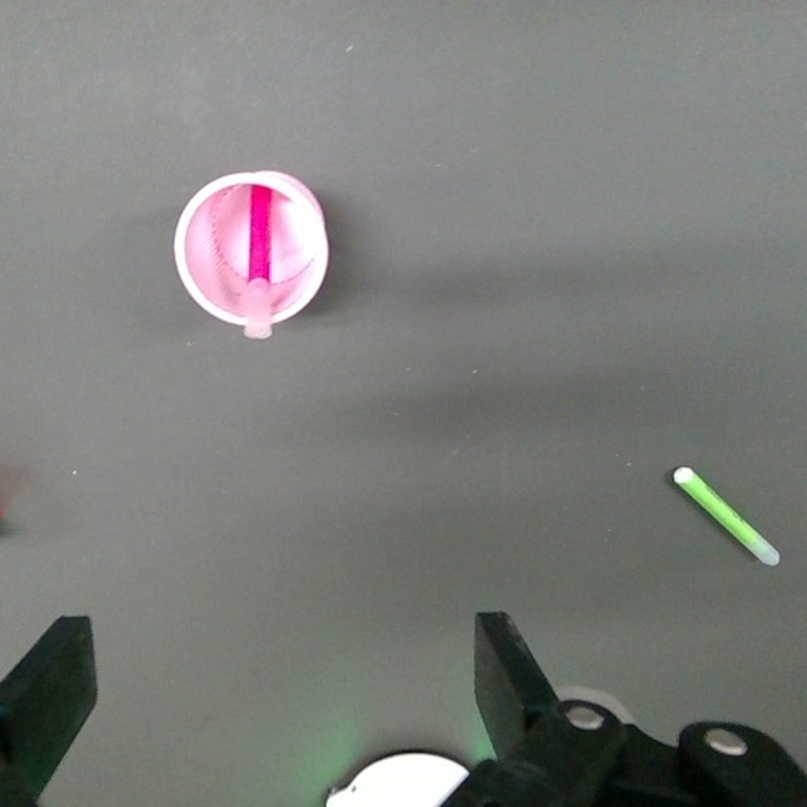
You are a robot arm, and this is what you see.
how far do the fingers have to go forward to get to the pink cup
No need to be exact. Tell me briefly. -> 32 cm or so.
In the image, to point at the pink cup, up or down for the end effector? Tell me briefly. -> Up in the wrist-cam view.
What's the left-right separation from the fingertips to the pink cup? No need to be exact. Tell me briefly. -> 7 cm left to line up with the pink cup.
